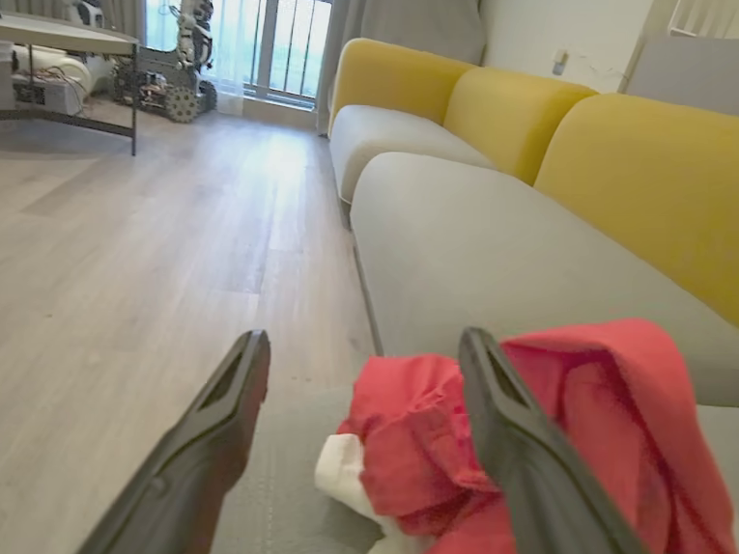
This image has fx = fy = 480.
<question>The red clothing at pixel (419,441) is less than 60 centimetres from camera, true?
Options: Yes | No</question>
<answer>Yes</answer>
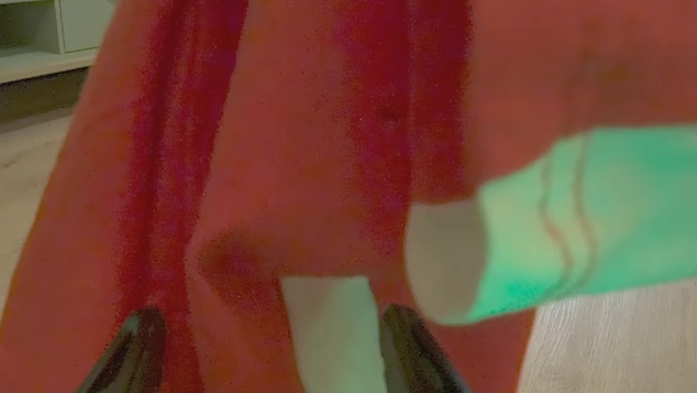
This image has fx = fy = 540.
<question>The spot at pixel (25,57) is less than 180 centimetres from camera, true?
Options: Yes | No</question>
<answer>Yes</answer>
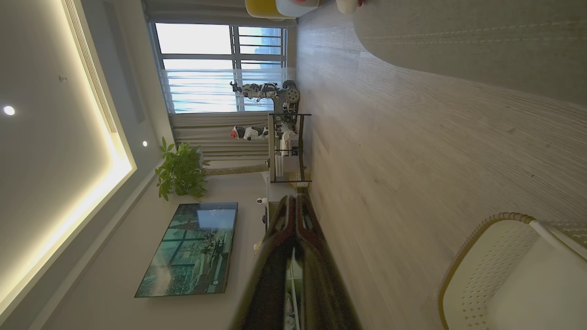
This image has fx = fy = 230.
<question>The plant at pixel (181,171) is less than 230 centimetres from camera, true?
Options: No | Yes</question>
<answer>No</answer>
